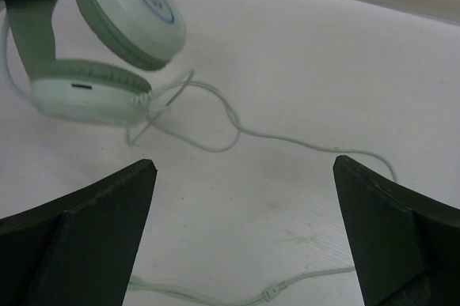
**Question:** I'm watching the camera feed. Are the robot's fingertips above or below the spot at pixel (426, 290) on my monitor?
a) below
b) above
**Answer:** b)

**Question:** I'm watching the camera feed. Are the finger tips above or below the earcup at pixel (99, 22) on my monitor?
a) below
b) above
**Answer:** a)

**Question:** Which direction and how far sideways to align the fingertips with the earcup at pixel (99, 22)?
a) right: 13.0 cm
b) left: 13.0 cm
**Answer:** b)

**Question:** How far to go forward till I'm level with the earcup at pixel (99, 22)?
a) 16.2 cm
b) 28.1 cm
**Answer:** a)

